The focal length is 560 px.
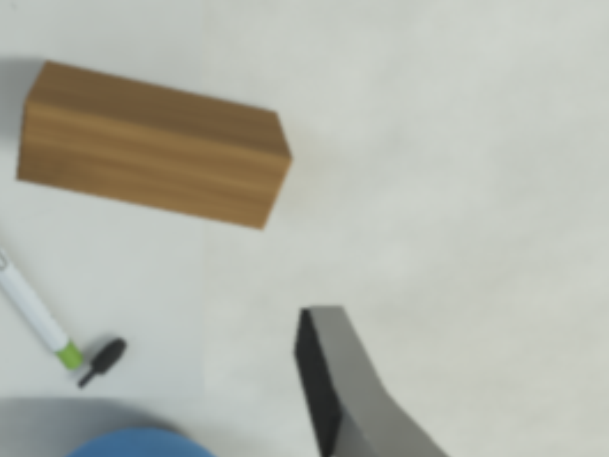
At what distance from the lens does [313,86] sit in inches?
8.12

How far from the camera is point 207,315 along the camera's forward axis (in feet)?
0.88

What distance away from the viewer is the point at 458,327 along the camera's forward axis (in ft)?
0.98

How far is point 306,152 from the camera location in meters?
0.22

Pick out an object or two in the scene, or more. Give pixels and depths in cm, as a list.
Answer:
- block [152, 145]: 16.5 cm
- plug [104, 361]: 25.9 cm

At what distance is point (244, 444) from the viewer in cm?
33.3

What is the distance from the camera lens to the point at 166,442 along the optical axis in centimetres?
28.0
